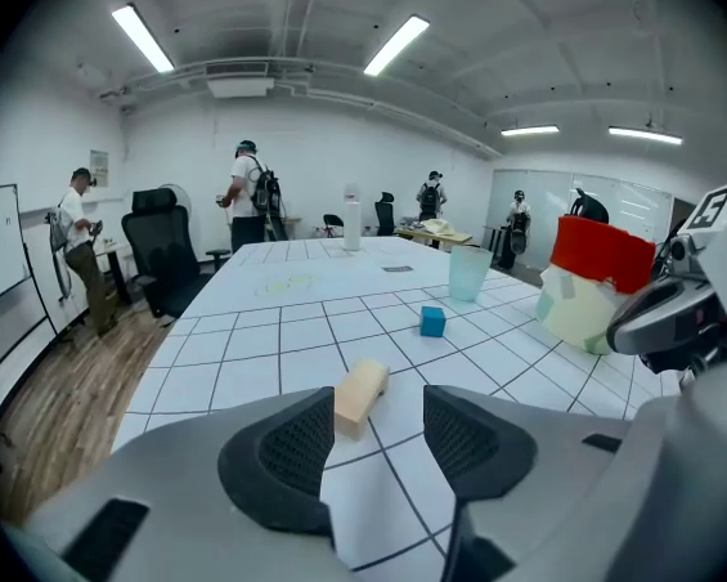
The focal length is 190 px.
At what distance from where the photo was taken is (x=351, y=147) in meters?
3.131

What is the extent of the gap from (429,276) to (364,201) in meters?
3.512

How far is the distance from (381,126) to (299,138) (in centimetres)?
160.9

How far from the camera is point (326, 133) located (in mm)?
2900

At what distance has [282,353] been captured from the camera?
0.215 metres

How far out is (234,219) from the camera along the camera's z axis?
167.4 centimetres

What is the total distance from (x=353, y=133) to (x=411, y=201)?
1.790 m

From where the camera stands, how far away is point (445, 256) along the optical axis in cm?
68.8

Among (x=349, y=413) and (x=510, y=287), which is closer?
(x=349, y=413)

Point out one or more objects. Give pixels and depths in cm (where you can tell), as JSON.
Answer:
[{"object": "container", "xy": [596, 294]}, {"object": "tan block", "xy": [360, 395], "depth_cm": 13.7}, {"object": "small blue cube", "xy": [432, 323], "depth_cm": 24.2}]

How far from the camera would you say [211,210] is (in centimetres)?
266.8

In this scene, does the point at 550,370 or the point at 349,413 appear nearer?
the point at 349,413

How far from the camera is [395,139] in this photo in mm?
3310

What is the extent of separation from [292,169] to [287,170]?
90mm

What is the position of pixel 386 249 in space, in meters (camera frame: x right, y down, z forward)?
(0.090, -0.166, 0.750)

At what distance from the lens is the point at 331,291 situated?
14.79 inches

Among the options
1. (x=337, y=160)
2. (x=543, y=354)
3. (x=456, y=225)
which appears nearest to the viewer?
(x=543, y=354)

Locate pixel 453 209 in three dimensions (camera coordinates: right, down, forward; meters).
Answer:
(2.187, -2.028, 4.259)
